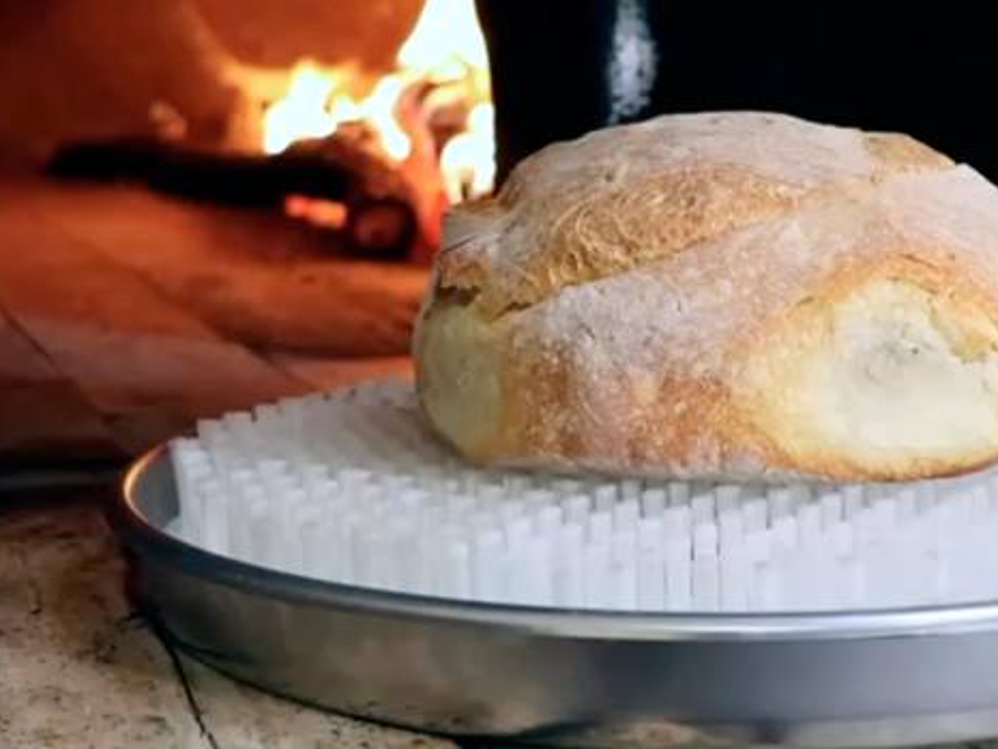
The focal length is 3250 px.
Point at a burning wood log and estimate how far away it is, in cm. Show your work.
Location: (282, 177)
Edges: (59, 151), (445, 202)
Size in the image = √((445 - 59)² + (202 - 151)²) = 389 px
Physical size ≈ 33.9 cm
Depth = focal length · physical size / size in the image = 3250 · 33.9 / 389 = 283.2 cm
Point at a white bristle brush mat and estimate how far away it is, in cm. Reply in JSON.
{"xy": [728, 535], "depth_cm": 113.9}
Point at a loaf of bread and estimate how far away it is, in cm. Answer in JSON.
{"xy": [743, 307], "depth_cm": 118.3}
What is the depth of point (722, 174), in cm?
122.0
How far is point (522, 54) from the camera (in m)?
1.936
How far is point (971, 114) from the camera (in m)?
1.715
